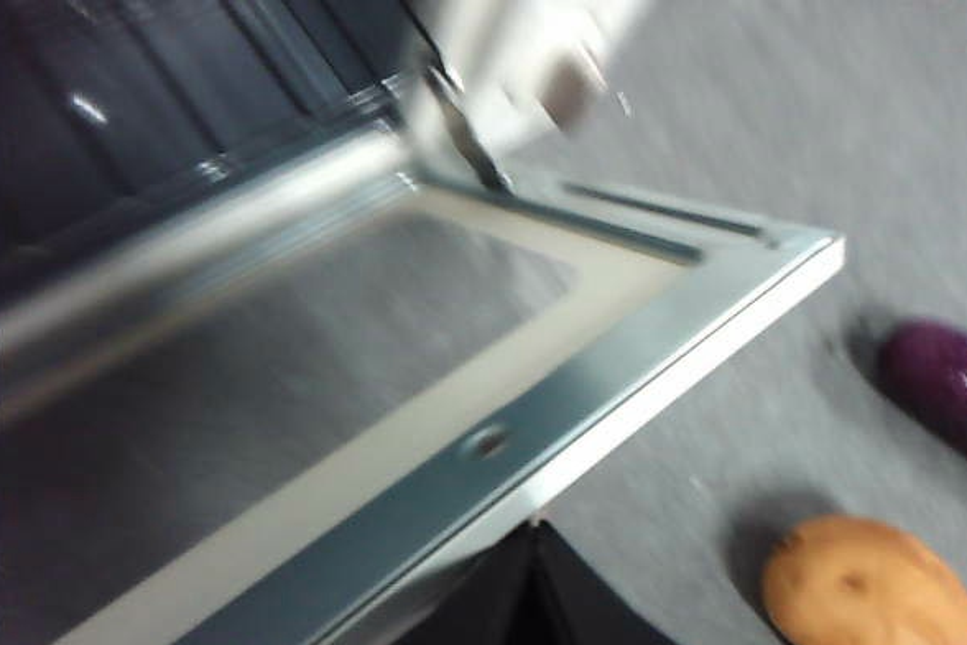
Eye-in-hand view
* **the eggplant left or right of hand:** right
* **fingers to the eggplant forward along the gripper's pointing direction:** 22.1 centimetres
